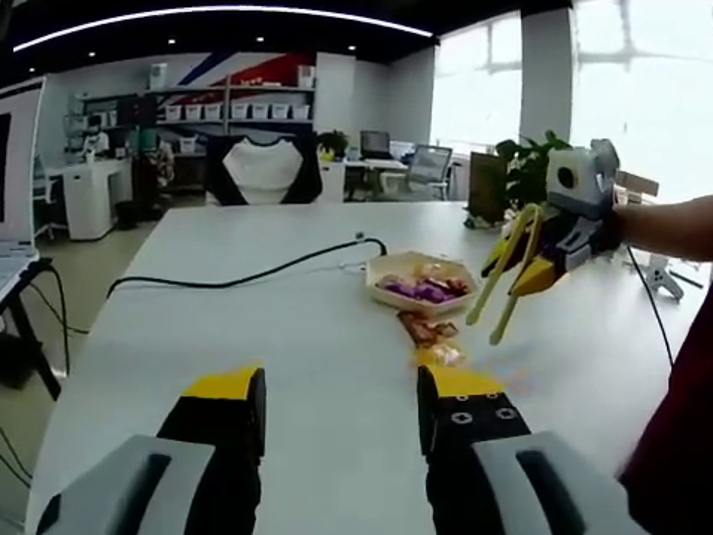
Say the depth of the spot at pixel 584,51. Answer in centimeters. I'd estimate 162.7 centimeters.
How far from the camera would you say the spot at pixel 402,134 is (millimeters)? 4675 millimeters from the camera.
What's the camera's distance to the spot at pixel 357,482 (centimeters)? The spot at pixel 357,482 sits about 22.2 centimeters away.
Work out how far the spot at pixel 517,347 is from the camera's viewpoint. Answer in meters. Depth: 0.405 meters.
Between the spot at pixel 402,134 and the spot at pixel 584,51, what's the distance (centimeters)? Roughly 330.8 centimeters in a straight line.
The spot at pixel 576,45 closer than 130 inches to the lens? yes
